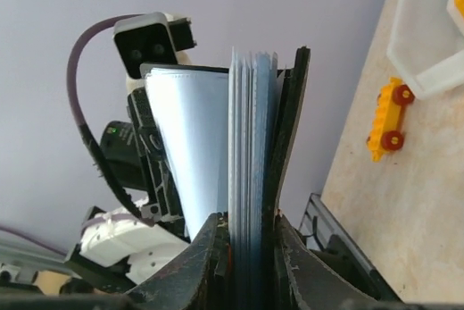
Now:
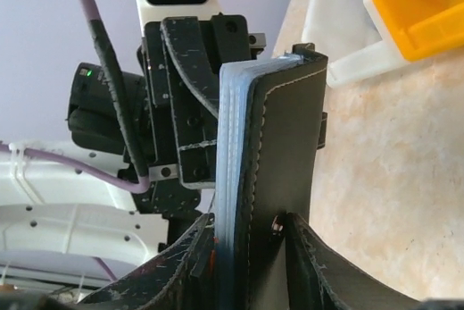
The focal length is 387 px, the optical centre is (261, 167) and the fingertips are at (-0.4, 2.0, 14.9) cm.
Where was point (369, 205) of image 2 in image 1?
[461, 215]
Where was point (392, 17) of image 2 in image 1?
out of view
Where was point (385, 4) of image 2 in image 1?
out of view
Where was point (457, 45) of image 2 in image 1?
out of view
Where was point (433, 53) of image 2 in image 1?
out of view
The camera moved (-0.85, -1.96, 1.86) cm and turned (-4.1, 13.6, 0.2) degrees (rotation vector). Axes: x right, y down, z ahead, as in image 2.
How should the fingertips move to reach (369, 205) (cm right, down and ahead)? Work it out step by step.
Match in image 1: (461, 215)
Lens distortion: small
Without the rotation = (461, 215) rotated by (4.1, -13.6, -0.2) degrees = (355, 184)
Parallax in y = 184 − 205 = -21 px
Pixels from centre = 184 − 167 = 17 px
Depth = (focal length × move down − pixels from centre × move ahead) / parallax = (387 × (-1.96) − 17 × 1.86) / (-21) = (-758.52 − 31.62) / (-21) = -790.14 / (-21) = 37.6 cm
Right of the camera = (x − centre x) × depth / focal length = (369 − 261) × 37.6 / 387 = 10.5 cm
Down from the camera = (y − centre y) × depth / focal length = (205 − 167) × 37.6 / 387 = 3.7 cm
Offset = (right, down, depth) − fingertips = (10.5, 3.7, 37.6) − (-0.4, 2.0, 14.9) = (10.9, 1.7, 22.7) cm
Between the fingers? no
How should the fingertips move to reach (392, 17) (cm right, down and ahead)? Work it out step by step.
Match in image 1: out of view, so can't triangulate
Depth by eye ≈ 31.8 cm
Right of the camera = (x − centre x) × depth / focal length = (392 − 261) × 31.8 / 387 = 10.8 cm
Down from the camera = (y − centre y) × depth / focal length = (17 − 167) × 31.8 / 387 = -12.3 cm
Offset = (right, down, depth) − fingertips = (10.8, -12.3, 31.8) − (-0.4, 2.0, 14.9) = (11.2, -14.3, 16.9) cm
Between the fingers? no
